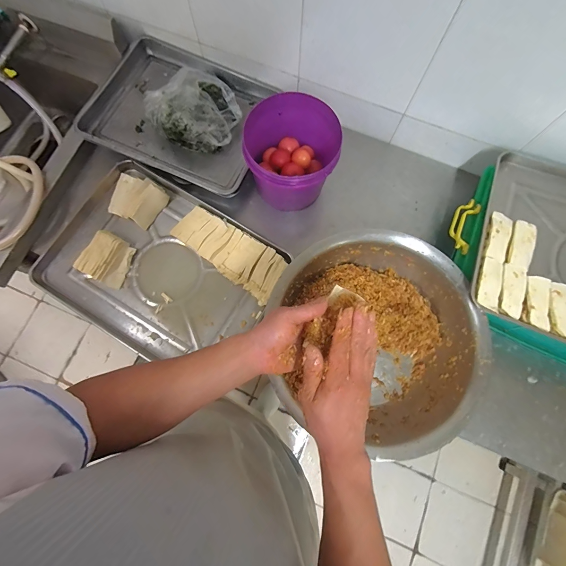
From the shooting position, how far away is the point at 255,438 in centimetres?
54.0

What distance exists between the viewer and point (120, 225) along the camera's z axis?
828 mm

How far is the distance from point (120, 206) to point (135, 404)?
0.614 meters

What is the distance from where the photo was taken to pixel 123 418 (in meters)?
0.373

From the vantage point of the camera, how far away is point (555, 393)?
756mm

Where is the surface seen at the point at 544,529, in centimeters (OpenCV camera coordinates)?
(105.9, 100.0, 120.8)

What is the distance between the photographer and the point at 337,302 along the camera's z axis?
44.9 cm

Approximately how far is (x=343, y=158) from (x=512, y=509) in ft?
5.440

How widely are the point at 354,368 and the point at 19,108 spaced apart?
4.671 feet

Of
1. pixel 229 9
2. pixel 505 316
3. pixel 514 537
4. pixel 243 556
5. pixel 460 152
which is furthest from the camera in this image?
pixel 514 537

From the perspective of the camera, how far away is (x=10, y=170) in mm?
887

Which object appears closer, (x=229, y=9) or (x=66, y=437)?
(x=66, y=437)

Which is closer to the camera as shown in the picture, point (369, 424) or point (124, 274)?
point (369, 424)

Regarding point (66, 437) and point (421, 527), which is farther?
point (421, 527)

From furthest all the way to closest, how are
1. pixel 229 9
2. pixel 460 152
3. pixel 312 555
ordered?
pixel 460 152 > pixel 229 9 > pixel 312 555

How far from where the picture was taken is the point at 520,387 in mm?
761

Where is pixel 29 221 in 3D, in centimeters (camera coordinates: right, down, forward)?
(-66.5, -16.1, 78.0)

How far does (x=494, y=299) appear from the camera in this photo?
627mm

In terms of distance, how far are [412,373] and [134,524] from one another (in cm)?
67.4

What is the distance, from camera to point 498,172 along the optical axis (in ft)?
2.355

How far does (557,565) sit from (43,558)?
1.727m

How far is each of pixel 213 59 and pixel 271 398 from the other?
131.3 cm

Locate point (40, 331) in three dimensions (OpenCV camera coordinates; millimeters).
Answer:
(-1235, 247, 1518)
